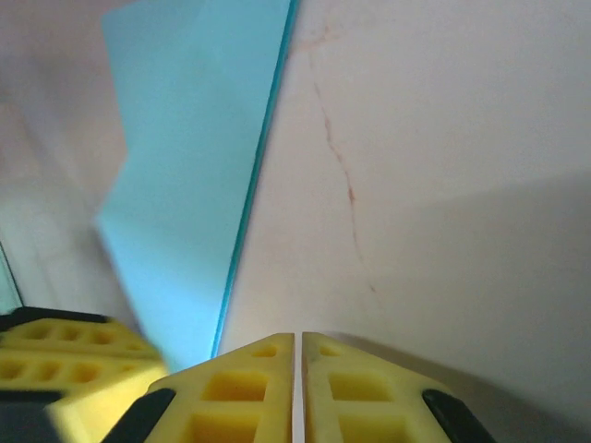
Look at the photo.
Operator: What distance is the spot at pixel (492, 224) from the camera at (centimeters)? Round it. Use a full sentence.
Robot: In camera coordinates, the spot at pixel (492, 224) has a depth of 7 centimeters.
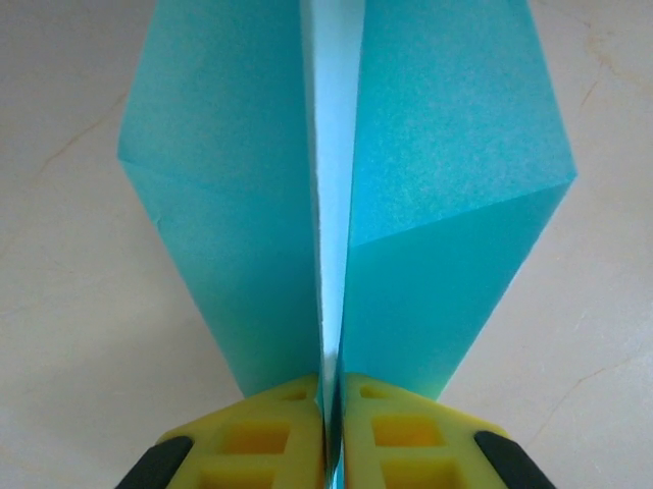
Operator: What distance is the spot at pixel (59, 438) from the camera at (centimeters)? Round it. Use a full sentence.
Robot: In camera coordinates, the spot at pixel (59, 438) has a depth of 10 centimeters.
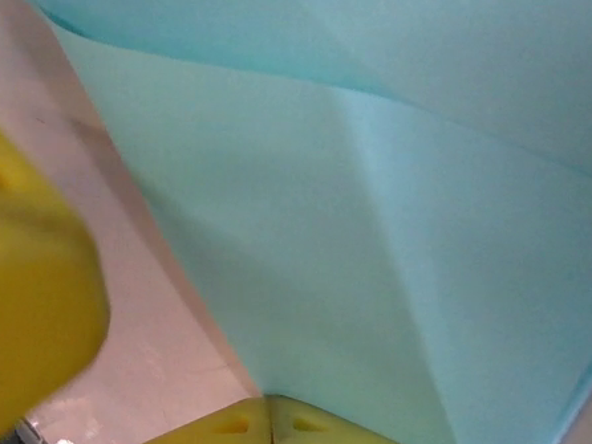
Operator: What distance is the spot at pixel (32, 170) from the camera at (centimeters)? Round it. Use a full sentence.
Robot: In camera coordinates, the spot at pixel (32, 170) has a depth of 6 centimeters.
